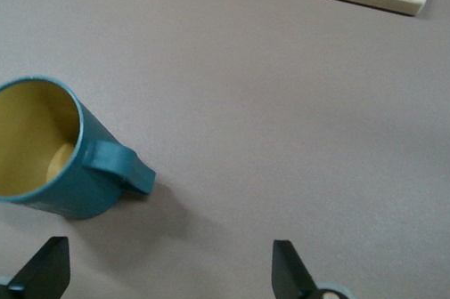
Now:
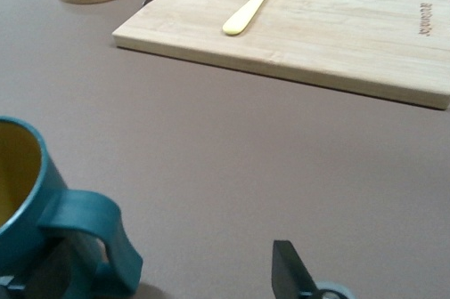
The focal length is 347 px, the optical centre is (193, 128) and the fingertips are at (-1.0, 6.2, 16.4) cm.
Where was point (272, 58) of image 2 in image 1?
out of view
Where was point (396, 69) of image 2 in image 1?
out of view
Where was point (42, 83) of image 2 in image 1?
out of view
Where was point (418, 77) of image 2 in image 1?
out of view
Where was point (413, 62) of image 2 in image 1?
out of view
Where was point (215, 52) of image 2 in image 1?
out of view
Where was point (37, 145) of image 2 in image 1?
[72, 98]
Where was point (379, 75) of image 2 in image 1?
out of view
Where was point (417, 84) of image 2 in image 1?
out of view
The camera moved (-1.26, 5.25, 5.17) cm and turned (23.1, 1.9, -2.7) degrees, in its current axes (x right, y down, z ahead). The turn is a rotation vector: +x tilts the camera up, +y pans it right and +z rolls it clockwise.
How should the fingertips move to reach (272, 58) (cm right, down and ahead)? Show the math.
Same point in image 1: out of view, so can't triangulate
Depth ≈ 31.9 cm
Right of the camera = (x - centre x) * depth / focal length = (272 - 193) * 31.9 / 347 = 7.3 cm
Down from the camera = (y - centre y) * depth / focal length = (58 - 128) * 31.9 / 347 = -6.4 cm
Offset = (right, down, depth) - fingertips = (7.3, -6.4, 31.9) - (-1.0, 6.2, 16.4) = (8.3, -12.6, 15.5) cm
Would closing now pinch that exact spot? no
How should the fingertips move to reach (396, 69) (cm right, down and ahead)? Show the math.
Same point in image 1: out of view, so can't triangulate
Depth ≈ 29.1 cm
Right of the camera ≈ 17.2 cm
Down from the camera ≈ -5.0 cm
Offset = (right, down, depth) - fingertips = (17.2, -5.0, 29.1) - (-1.0, 6.2, 16.4) = (18.2, -11.2, 12.7) cm
Would closing now pinch that exact spot? no
